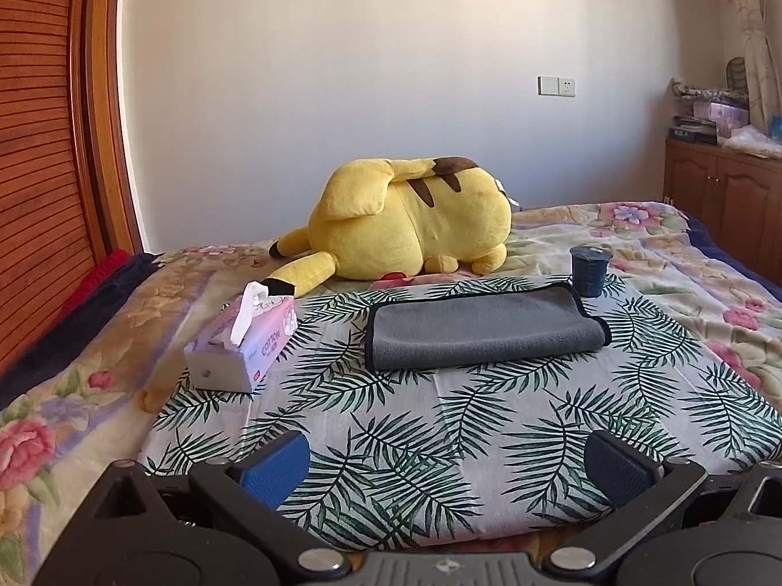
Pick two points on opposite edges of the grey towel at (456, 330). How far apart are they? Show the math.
Actual span ≈ 29.5 cm
Opposite edges: (366, 341), (588, 316)
Apparent span = √((588 - 366)² + (341 - 316)²) = 223 px
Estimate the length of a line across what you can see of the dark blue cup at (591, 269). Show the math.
Actual span ≈ 8.1 cm
Opposite edges: (591, 246), (591, 297)
Apparent span = 297 - 246 = 51 px
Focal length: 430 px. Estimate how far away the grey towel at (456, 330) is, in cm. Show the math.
Distance from the camera = focal length × actual span / apparent span = 430 × 29.5 / 223 = 56.9 cm
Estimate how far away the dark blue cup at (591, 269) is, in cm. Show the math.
Distance from the camera = focal length × actual span / apparent span = 430 × 8.1 / 51 = 68.3 cm
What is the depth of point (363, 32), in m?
1.388
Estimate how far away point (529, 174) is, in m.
1.775
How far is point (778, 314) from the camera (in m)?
0.619
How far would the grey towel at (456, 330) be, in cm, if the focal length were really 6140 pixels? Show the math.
Distance from the camera = focal length × actual span / apparent span = 6140 × 29.5 / 223 = 812.2 cm
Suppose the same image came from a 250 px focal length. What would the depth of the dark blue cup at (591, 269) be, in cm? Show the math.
Distance from the camera = focal length × actual span / apparent span = 250 × 8.1 / 51 = 39.7 cm
